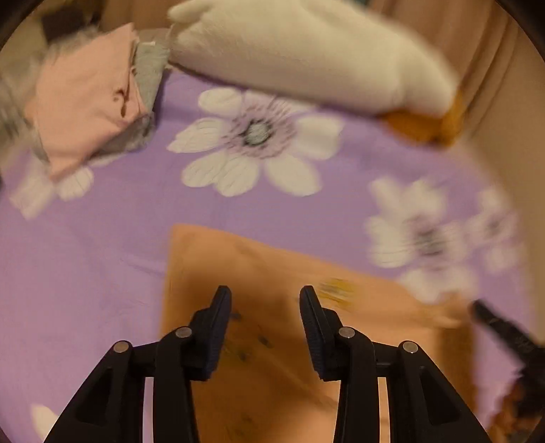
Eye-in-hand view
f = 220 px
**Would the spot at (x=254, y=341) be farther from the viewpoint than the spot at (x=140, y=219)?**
no

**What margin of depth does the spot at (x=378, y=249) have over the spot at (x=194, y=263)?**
6.3 cm

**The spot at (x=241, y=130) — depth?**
30.8 cm

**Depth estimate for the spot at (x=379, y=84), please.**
25.8 cm

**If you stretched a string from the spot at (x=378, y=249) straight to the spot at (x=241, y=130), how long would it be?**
25.3 cm

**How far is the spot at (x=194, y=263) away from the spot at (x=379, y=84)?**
35.0 cm

